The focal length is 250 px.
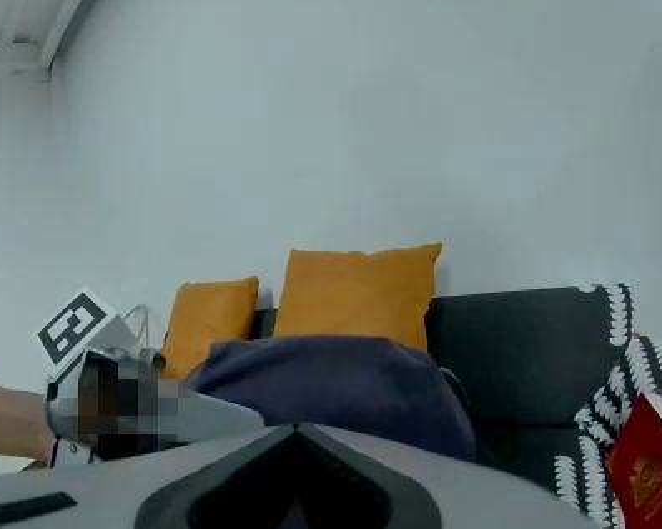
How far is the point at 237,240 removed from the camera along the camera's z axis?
2.643ft

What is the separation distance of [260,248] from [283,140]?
1.086 feet

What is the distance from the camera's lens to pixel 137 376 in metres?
0.123

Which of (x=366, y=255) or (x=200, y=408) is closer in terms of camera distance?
(x=200, y=408)

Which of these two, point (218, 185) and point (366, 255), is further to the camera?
point (218, 185)

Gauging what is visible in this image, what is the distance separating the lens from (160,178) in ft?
2.872

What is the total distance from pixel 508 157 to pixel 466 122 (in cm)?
11.9

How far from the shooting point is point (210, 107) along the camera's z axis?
728 millimetres

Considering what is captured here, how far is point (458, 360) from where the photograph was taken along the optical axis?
54.7 centimetres

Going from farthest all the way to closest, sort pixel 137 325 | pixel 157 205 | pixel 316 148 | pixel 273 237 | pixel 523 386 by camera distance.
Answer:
1. pixel 137 325
2. pixel 157 205
3. pixel 273 237
4. pixel 316 148
5. pixel 523 386

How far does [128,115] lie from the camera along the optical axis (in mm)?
873

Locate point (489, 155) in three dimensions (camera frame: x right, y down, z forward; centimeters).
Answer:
(35.9, -25.1, 51.9)

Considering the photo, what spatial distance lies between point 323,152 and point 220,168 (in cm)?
36.2

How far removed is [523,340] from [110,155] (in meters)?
1.787

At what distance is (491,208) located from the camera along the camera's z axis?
54.2 cm

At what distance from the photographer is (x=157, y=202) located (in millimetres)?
910

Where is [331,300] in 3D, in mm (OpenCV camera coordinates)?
(3, 77, 542)

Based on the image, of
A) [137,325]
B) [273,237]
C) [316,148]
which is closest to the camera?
[316,148]

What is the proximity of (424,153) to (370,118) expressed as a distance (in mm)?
157

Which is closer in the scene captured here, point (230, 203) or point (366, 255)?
point (366, 255)

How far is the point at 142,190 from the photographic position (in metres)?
0.934

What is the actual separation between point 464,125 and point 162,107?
40.76 inches

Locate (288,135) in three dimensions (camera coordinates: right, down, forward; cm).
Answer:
(-11.0, -36.2, 66.9)
